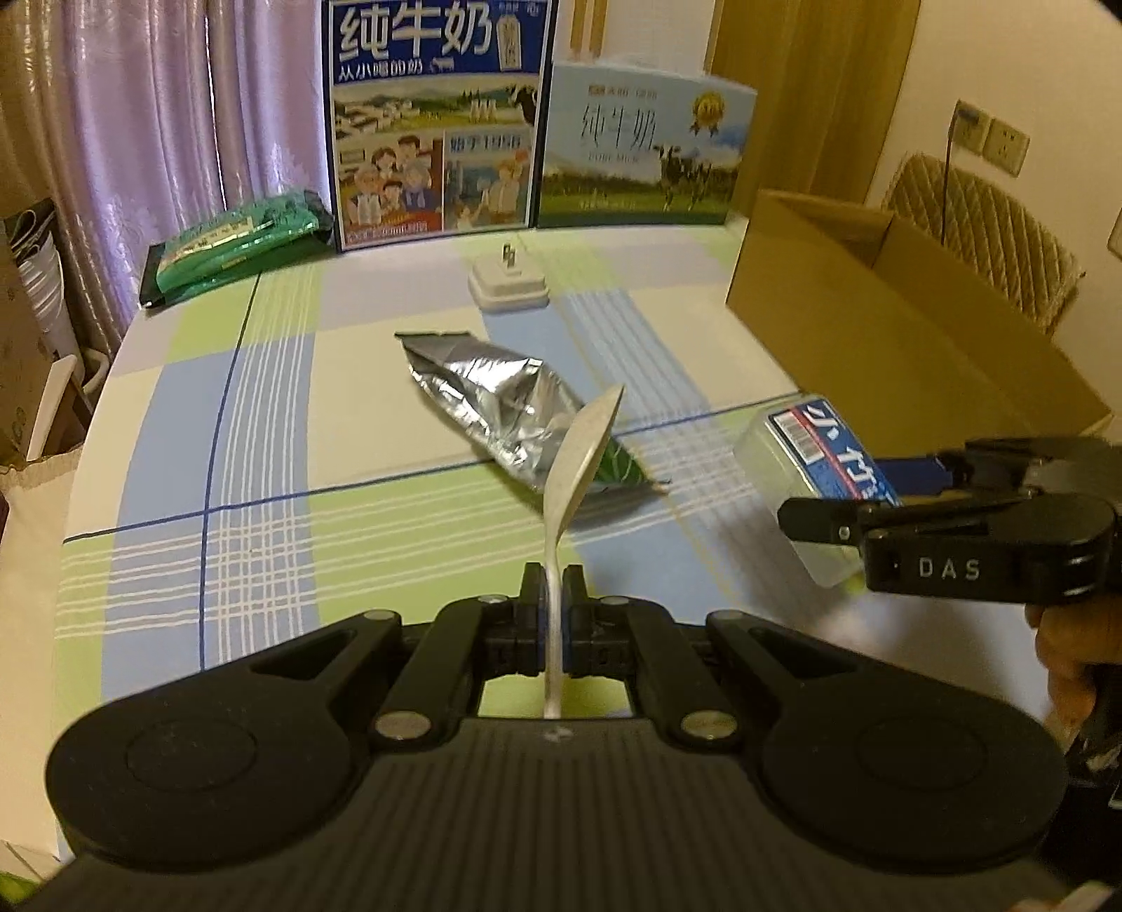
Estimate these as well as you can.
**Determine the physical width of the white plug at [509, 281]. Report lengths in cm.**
6.8

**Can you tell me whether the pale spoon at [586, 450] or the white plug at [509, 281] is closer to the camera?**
pale spoon

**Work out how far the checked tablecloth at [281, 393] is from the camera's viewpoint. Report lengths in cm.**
35.2

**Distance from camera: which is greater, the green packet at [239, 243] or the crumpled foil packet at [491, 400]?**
green packet

